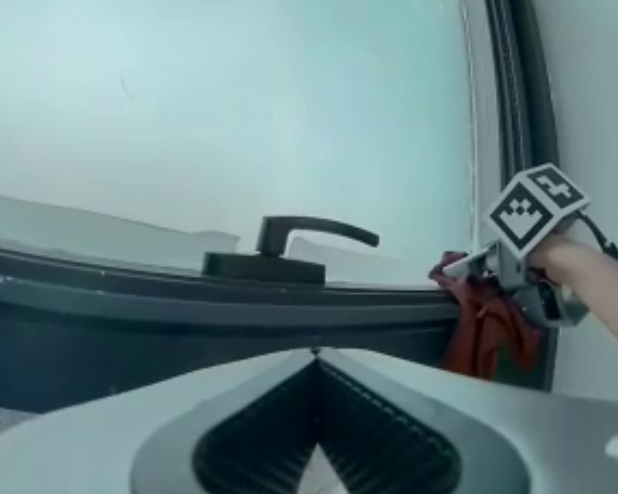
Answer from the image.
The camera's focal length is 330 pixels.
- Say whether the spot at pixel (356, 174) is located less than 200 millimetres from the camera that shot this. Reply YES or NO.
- NO
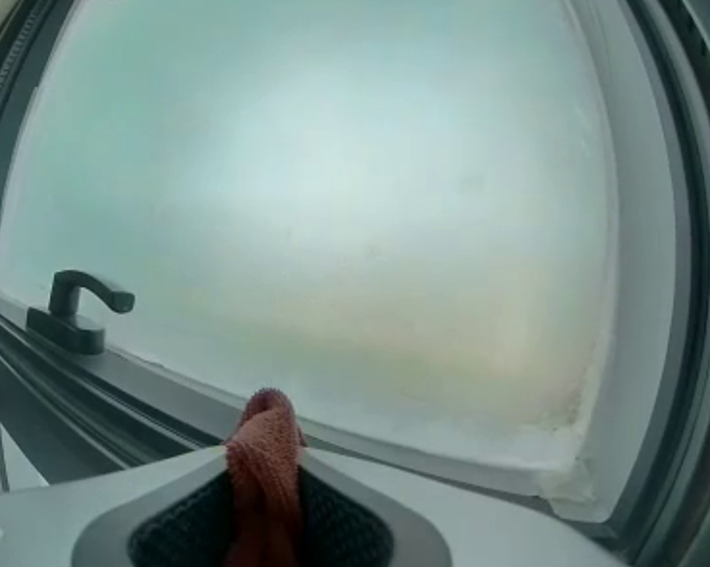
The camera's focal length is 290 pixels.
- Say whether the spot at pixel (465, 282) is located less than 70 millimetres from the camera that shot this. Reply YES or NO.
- NO
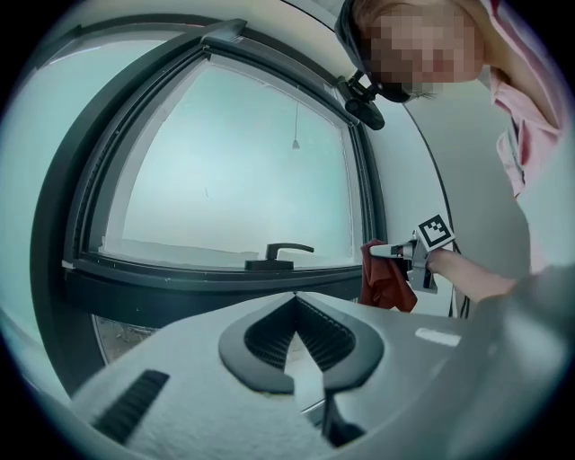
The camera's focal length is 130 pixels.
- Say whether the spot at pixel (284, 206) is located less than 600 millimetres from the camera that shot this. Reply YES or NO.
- YES
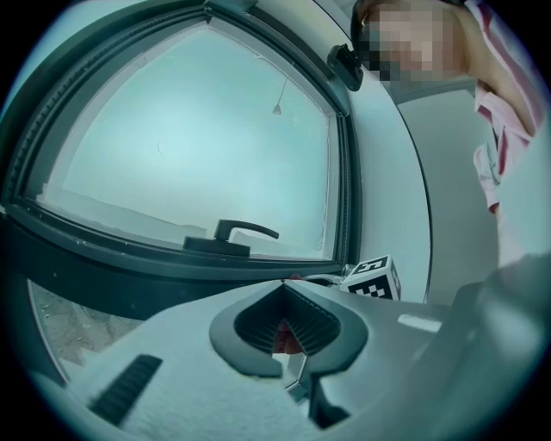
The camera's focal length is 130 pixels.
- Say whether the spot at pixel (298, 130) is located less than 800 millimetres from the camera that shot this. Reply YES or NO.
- YES
